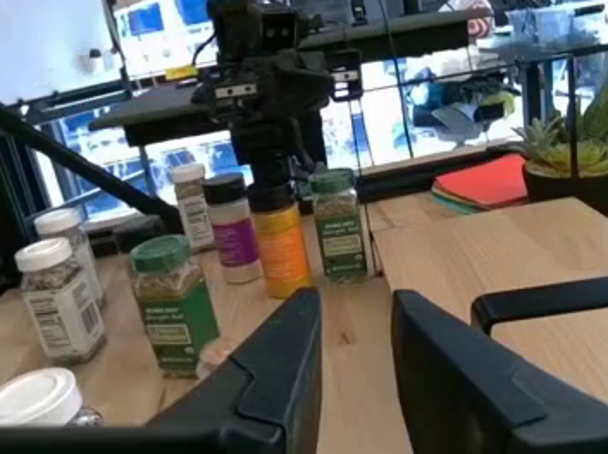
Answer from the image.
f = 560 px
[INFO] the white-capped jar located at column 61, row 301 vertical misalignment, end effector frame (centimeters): 18.2 down
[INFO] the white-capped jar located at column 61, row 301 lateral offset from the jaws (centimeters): 22.2 left
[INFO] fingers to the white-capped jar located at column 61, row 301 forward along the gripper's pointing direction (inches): 12.8
